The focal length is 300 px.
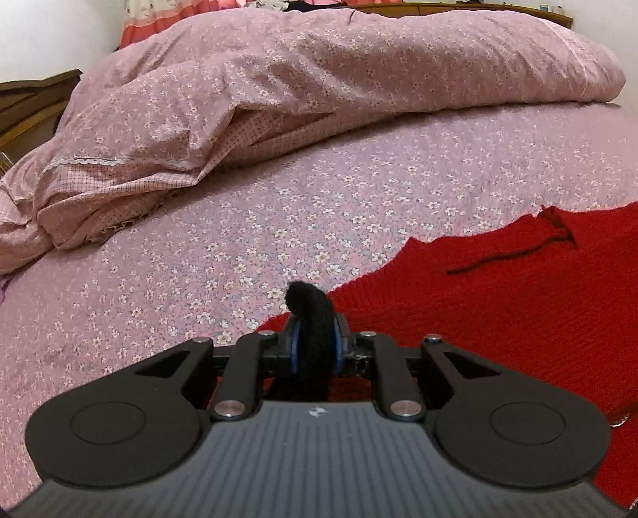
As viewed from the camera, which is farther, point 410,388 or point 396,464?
point 410,388

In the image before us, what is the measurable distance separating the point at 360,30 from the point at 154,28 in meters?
2.219

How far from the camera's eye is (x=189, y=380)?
0.069m

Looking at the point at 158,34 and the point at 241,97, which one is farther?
the point at 158,34

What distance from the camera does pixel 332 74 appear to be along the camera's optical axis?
0.343 m

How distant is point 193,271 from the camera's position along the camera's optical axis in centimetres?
26.0

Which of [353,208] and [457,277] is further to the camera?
[353,208]

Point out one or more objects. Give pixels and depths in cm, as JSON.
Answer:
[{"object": "bunched pink flowered duvet", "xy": [319, 80], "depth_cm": 33.0}, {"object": "flowered pink sheet", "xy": [199, 259], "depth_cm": 26.9}, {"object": "red knit garment", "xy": [499, 319], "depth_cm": 15.1}]

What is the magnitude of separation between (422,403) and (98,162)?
1.470ft

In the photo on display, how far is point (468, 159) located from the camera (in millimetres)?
300

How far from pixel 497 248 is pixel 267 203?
22.8cm

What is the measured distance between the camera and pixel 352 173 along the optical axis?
0.321 metres

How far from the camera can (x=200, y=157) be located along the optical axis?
342 millimetres

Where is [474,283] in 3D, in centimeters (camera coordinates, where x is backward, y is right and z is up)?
(-17.8, 10.3, -2.1)

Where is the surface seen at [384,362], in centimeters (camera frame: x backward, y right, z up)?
(-8.3, 1.9, -3.3)

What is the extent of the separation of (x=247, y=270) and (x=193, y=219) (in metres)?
0.125

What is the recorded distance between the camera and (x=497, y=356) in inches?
5.29

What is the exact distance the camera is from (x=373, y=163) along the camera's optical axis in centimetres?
32.8
